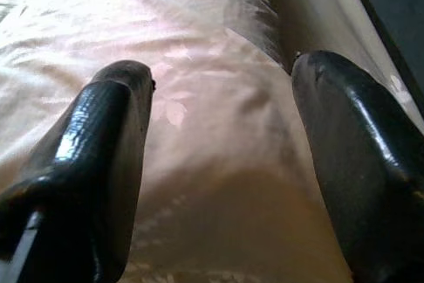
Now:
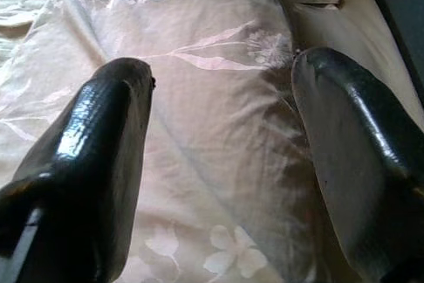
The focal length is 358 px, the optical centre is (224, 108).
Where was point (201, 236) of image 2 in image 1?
[202, 41]
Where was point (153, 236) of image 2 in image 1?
[170, 49]
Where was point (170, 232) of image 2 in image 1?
[181, 45]
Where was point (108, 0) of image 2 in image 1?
out of view
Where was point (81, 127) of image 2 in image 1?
on the gripper
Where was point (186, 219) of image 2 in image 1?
[191, 36]
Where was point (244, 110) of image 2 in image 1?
out of view
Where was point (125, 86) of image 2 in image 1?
on the gripper
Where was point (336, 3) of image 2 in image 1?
out of view
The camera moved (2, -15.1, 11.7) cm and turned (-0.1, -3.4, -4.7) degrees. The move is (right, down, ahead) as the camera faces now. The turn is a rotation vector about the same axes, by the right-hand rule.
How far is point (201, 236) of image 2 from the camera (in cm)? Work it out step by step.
Match in image 1: (202, 41)
Lens distortion: small
Corrected for the turn = (202, 41) rotated by (0.1, 3.4, 4.7) degrees = (229, 40)
Parallax in y = 40 - 236 = -196 px
Pixels from centre = 40 - 108 = -68 px
Depth = (focal length · move down - pixels from centre · move ahead) / parallax = (358 · (-15.1) - (-68) · 11.7) / (-196) = (-5405.8 - (-795.6)) / (-196) = -4610.2 / (-196) = 23.5 cm
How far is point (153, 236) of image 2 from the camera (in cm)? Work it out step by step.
Match in image 1: (170, 49)
Lens distortion: small
Corrected for the turn = (170, 49) rotated by (0.1, 3.4, 4.7) degrees = (197, 45)
Parallax in y = 45 - 236 = -191 px
Pixels from centre = 45 - 108 = -63 px
Depth = (focal length · move down - pixels from centre · move ahead) / parallax = (358 · (-15.1) - (-63) · 11.7) / (-191) = (-5405.8 - (-737.1)) / (-191) = -4668.7 / (-191) = 24.4 cm
